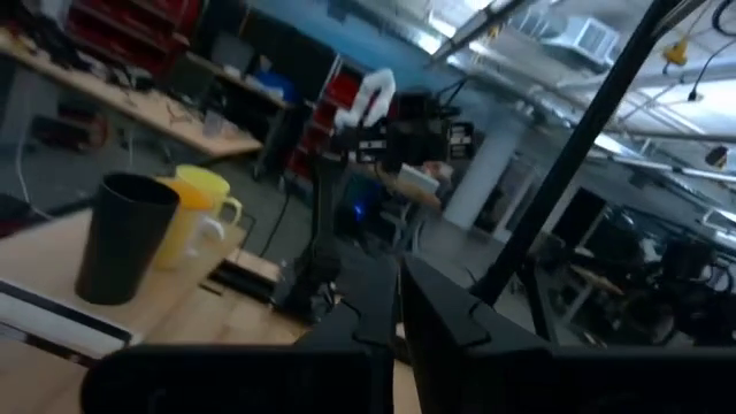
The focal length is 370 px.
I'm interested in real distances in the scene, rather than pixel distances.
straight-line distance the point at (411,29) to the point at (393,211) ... 8.0 feet
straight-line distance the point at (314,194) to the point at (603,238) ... 16.3 feet
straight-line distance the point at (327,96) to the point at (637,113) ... 10.9 feet
